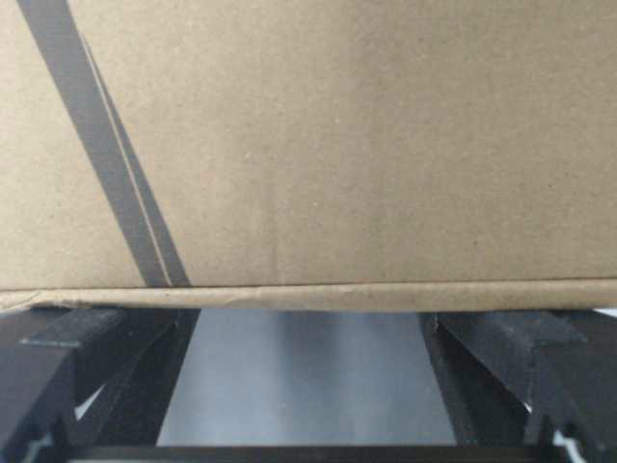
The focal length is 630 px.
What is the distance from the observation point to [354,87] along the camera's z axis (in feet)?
0.307

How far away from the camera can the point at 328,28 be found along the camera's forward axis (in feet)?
0.294

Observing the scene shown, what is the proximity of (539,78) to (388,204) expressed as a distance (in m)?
0.029

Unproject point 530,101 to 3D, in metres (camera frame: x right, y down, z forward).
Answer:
(0.034, -0.021, 0.093)

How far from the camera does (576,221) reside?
10.2 centimetres

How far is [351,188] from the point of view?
0.102 meters

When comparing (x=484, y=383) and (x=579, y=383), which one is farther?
(x=484, y=383)

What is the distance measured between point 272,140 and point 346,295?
0.030 metres

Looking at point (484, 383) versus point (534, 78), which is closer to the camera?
point (534, 78)

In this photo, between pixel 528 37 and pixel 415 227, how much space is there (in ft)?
0.110

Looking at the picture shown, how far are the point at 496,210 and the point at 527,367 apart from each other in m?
0.025

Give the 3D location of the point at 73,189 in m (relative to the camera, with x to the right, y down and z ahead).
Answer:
(-0.039, -0.009, 0.105)

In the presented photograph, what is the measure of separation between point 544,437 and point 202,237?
0.203 ft

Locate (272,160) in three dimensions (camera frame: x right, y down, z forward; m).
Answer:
(-0.005, -0.013, 0.100)

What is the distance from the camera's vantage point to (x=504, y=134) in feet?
0.314

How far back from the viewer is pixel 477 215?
4.03 inches

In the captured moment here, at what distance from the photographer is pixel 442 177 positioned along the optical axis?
0.327 ft

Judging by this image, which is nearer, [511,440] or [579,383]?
[579,383]

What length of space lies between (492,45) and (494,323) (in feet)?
0.149

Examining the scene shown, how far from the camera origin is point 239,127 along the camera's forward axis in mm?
98

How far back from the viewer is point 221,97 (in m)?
0.096
